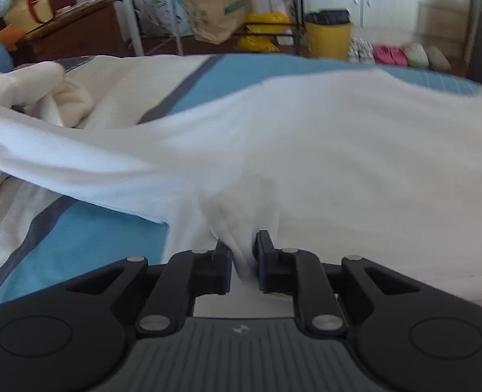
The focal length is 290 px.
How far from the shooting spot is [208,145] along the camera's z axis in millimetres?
279

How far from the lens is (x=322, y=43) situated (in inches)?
47.38

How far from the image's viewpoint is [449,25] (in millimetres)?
1191

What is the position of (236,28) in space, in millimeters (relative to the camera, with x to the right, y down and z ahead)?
(-22, -861, 1342)

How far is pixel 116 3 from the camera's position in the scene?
1.017 metres

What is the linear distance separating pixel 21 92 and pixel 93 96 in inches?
6.13

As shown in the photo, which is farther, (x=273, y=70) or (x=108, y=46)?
(x=108, y=46)

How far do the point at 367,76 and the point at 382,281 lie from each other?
1.030ft

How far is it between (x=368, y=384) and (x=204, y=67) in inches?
18.72

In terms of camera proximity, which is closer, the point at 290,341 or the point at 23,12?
the point at 290,341

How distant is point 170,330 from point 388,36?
1.837 metres

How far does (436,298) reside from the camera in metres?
0.065

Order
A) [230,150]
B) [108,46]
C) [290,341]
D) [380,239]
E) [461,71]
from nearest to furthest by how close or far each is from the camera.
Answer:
[290,341] < [380,239] < [230,150] < [108,46] < [461,71]

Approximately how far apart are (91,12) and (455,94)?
4.043ft

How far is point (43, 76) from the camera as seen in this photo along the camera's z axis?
0.312m

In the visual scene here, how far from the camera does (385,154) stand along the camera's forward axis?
23.6 cm

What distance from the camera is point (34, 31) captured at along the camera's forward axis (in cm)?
74.6

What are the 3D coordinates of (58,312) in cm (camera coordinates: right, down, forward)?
(-4.6, 3.1, 6.0)

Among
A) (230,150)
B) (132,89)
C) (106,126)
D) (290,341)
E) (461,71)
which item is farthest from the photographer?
(461,71)

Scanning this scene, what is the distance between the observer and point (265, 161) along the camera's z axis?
252 millimetres

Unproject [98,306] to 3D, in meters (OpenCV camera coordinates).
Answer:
(-0.036, 0.029, 0.066)

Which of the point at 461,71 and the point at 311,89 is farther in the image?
the point at 461,71

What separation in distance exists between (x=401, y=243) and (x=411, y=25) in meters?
1.722
